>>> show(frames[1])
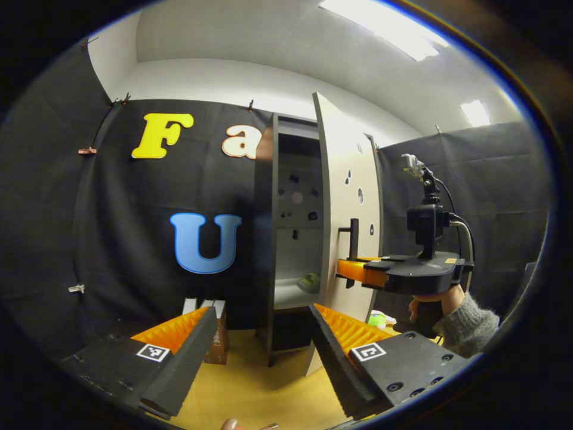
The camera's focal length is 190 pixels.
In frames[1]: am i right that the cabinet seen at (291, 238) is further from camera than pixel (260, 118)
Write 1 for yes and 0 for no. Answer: 0
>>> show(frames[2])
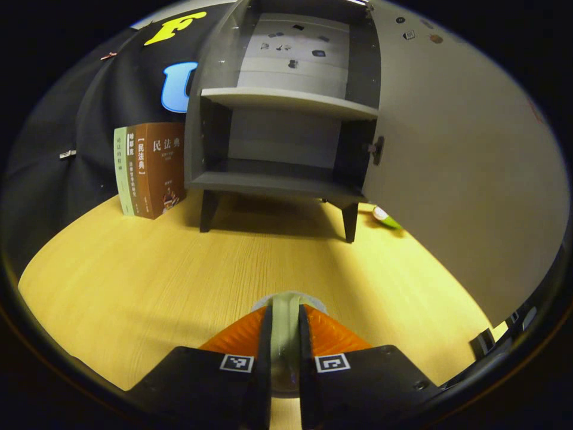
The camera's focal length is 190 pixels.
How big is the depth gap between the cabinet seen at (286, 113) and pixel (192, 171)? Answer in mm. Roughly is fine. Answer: Roughly 169 mm.
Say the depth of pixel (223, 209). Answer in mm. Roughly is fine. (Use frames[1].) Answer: Roughly 879 mm.
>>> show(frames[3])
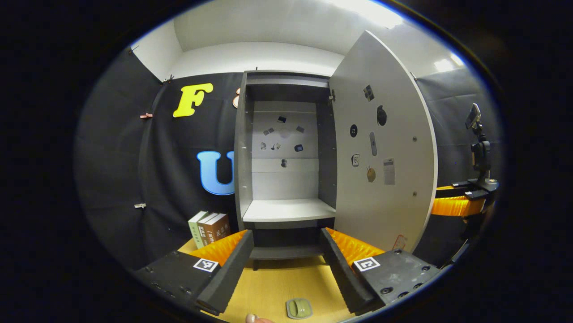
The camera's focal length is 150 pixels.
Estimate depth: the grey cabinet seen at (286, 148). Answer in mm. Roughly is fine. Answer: Roughly 766 mm.
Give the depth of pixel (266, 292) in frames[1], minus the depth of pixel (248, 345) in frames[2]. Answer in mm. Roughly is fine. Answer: 426 mm.
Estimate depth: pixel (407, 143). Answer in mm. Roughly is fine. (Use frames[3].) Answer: Roughly 188 mm.
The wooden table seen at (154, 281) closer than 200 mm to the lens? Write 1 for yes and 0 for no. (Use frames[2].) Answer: 0
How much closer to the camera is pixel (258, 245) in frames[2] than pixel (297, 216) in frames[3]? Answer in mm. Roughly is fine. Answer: 99 mm.
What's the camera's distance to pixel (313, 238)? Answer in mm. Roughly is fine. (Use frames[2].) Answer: Roughly 429 mm.
